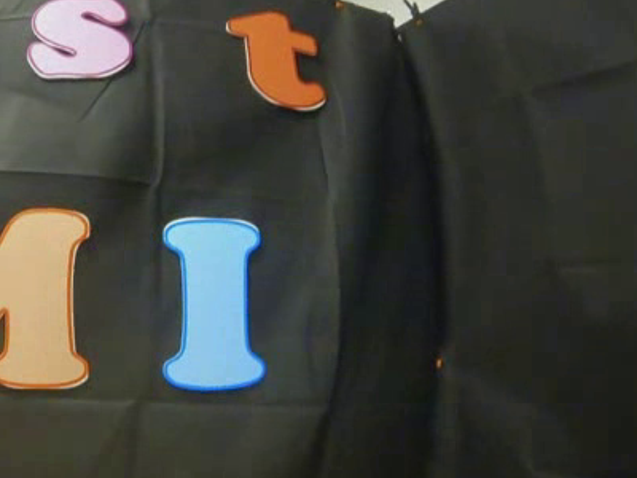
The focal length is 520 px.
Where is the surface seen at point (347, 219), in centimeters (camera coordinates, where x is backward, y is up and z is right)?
(-97.7, 4.2, 5.6)

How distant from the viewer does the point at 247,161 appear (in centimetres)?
92.1

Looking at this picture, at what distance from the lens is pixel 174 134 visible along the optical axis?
0.87 meters

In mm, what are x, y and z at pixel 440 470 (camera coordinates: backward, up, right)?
(-940, -462, 286)

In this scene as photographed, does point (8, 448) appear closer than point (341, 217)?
Yes

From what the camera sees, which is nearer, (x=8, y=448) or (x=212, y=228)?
(x=8, y=448)

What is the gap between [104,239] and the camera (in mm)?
741

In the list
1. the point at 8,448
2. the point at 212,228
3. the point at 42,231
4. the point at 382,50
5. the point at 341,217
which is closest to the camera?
the point at 8,448

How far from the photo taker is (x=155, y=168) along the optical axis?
82.5 centimetres

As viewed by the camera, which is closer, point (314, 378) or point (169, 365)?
point (169, 365)

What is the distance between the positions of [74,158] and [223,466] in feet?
1.95

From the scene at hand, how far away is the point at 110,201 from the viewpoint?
768 millimetres

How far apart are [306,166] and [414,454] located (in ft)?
2.05

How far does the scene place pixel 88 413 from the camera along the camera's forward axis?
0.65 m

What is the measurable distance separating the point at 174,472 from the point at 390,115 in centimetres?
94.6

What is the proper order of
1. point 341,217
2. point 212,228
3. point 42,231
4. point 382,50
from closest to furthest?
point 42,231, point 212,228, point 341,217, point 382,50

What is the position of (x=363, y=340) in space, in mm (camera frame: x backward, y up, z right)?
(-920, -189, 84)

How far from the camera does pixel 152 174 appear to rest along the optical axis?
0.82 meters

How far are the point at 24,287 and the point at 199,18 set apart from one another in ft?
2.44

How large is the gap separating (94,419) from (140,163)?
18.29 inches

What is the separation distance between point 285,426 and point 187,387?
18.2 centimetres

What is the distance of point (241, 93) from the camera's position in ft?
3.21

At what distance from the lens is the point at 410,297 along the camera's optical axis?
3.343 ft
